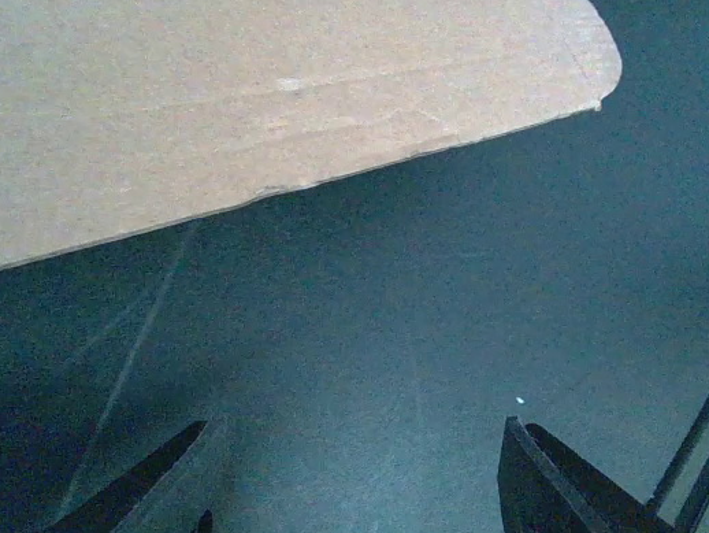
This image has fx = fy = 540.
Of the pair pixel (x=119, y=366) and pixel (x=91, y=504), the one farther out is pixel (x=119, y=366).
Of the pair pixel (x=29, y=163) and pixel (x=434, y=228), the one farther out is pixel (x=434, y=228).
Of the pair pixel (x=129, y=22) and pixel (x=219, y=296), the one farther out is pixel (x=219, y=296).
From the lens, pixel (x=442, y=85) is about 14.0 centimeters away.
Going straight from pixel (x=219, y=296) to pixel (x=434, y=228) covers 8.2 centimeters.
